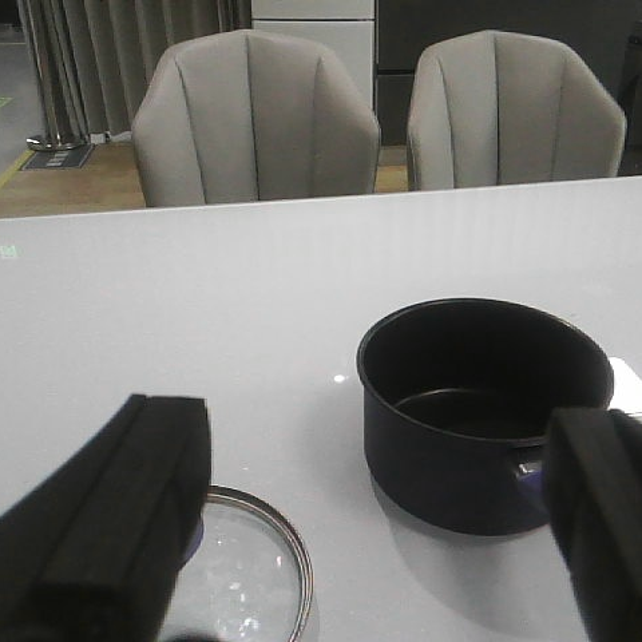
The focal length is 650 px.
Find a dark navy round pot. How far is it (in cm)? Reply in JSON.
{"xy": [466, 377], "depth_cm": 54.5}
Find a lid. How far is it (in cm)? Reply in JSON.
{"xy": [242, 589], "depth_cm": 39.0}
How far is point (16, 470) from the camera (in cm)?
47.6
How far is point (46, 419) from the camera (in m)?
0.526
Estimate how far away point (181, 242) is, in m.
0.826
